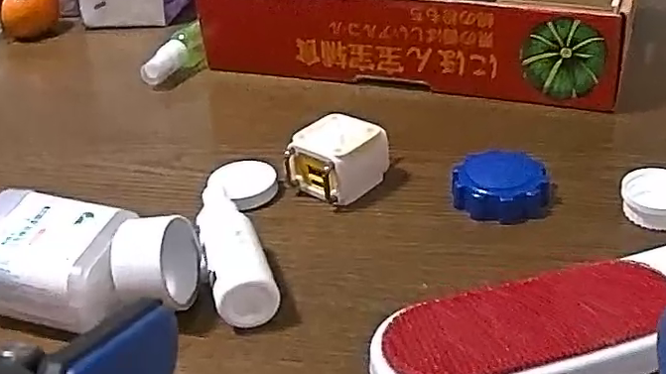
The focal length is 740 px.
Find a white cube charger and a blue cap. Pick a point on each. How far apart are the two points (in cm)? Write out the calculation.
White cube charger: at (336, 171), depth: about 39.4 cm
Blue cap: at (500, 186), depth: about 39.0 cm
Gap across the image: about 8.7 cm
Depth gap = 39.4 - 39.0 = 0.4 cm
Distance = sqrt(gap across the image^2 + depth gap^2) = sqrt(8.7^2 + 0.4^2) = 8.7 cm
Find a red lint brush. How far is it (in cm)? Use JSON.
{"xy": [553, 324], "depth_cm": 27.6}
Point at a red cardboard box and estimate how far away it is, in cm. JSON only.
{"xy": [419, 52], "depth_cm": 51.9}
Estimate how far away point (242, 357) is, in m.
0.303
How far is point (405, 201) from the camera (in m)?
0.411
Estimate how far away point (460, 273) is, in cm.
35.2
